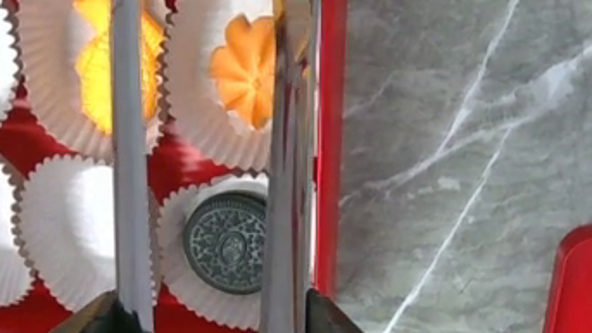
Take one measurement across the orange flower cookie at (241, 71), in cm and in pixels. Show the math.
Actual size: about 3.9 cm
Endpoints: (241, 14), (241, 118)
Size in pixels = 118 - 14 = 104 px
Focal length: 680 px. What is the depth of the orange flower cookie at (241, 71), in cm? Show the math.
Depth = focal length * actual size / size in pixels = 680 * 3.9 / 104 = 25.5 cm
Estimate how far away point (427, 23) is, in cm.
25.5
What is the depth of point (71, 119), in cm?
27.8
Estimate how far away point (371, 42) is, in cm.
26.2
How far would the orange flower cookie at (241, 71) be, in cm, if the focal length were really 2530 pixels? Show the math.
Depth = focal length * actual size / size in pixels = 2530 * 3.9 / 104 = 94.9 cm
